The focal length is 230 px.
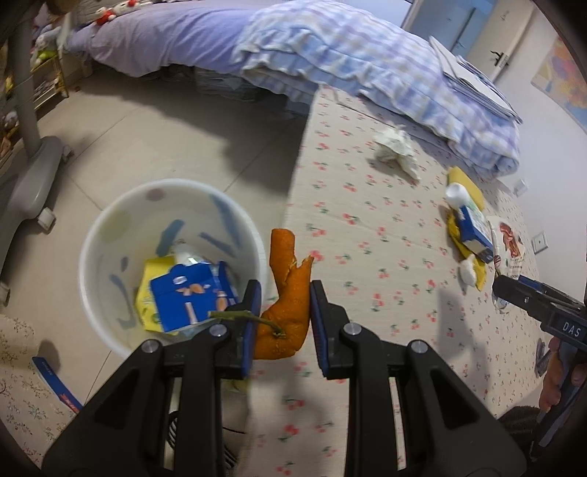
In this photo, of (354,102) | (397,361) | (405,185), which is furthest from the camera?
(354,102)

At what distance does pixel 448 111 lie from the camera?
1.001 feet

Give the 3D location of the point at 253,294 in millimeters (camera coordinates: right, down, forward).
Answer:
(-15, 31, 106)

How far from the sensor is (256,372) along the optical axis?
0.147m

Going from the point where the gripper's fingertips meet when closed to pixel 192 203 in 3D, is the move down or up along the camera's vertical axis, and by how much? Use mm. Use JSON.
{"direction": "up", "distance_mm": 66}

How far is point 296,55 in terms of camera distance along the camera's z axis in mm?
352

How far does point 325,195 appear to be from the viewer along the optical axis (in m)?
0.243

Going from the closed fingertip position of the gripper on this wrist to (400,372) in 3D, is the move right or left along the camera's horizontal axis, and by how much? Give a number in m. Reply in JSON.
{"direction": "right", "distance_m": 0.042}

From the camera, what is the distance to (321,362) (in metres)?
0.070

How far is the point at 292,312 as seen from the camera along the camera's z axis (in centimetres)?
10.5

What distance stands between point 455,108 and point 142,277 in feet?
2.030

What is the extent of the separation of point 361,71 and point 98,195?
731 millimetres

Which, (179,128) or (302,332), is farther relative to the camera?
(179,128)

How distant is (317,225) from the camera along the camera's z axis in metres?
0.222

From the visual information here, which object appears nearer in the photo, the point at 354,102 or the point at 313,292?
the point at 313,292

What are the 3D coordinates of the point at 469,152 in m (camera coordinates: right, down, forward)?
(0.395, -0.168, 0.341)

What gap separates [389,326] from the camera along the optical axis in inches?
7.40

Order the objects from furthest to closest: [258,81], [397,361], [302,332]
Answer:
[258,81] → [302,332] → [397,361]

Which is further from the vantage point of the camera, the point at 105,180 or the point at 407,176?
the point at 105,180

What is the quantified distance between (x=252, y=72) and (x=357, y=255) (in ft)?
1.585

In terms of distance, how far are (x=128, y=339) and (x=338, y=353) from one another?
208 millimetres

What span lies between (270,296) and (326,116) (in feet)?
0.934

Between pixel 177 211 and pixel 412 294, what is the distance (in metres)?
0.285

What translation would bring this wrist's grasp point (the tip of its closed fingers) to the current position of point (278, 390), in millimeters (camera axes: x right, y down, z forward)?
(-5, 89, 12)

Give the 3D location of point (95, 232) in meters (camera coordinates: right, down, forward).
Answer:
(-0.184, 0.002, 0.163)

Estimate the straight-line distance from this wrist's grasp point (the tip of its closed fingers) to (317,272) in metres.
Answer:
0.074

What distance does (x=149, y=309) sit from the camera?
23.6cm
